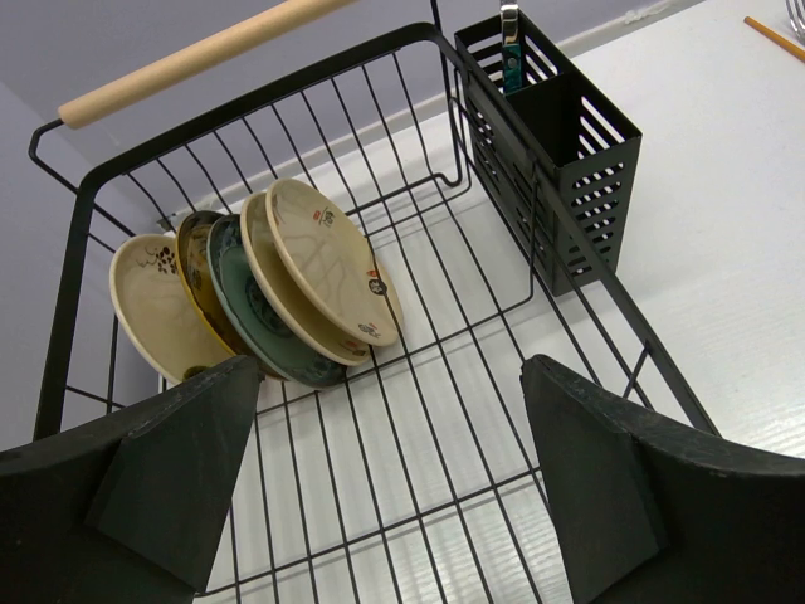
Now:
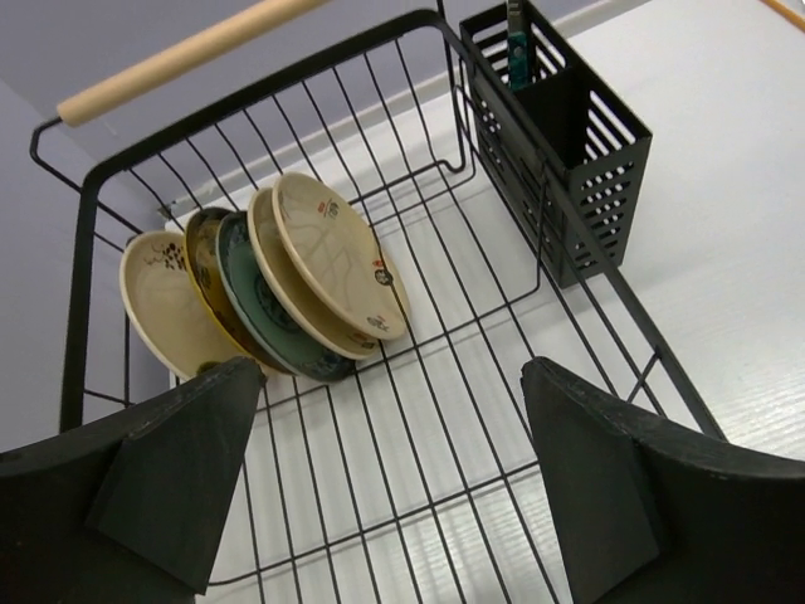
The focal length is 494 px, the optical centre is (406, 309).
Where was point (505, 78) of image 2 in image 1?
[500, 89]
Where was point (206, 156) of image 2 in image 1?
[206, 165]
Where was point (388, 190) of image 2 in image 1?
[384, 202]
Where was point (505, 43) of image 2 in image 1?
[499, 55]
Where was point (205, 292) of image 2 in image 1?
[195, 293]
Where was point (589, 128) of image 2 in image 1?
[581, 135]
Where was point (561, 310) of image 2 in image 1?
[555, 319]
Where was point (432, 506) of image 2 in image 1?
[419, 517]
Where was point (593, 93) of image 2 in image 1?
[583, 99]
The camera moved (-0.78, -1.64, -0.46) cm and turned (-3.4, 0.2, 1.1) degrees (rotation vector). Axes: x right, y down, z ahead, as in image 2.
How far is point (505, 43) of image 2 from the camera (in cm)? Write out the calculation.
Same point in image 1: (499, 55)
Lens distortion: small
With the camera's turn undone = (499, 55) rotated by (3.4, -0.2, -1.1) degrees = (495, 15)
Parallax in y = 15 - 43 = -28 px
Pixels from centre = 15 - 309 = -294 px
Depth = (focal length × move down - pixels from centre × move ahead) / parallax = (494 × (-1.64) - (-294) × (-0.46)) / (-28) = (-810.16 - 135.24) / (-28) = -945.4 / (-28) = 33.8 cm
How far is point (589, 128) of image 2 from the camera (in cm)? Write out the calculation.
Same point in image 1: (581, 135)
Lens distortion: small
With the camera's turn undone = (581, 135) rotated by (3.4, -0.2, -1.1) degrees = (579, 98)
Parallax in y = 98 - 128 = -30 px
Pixels from centre = 98 - 309 = -211 px
Depth = (focal length × move down - pixels from centre × move ahead) / parallax = (494 × (-1.64) - (-211) × (-0.46)) / (-30) = (-810.16 - 97.06) / (-30) = -907.22 / (-30) = 30.2 cm
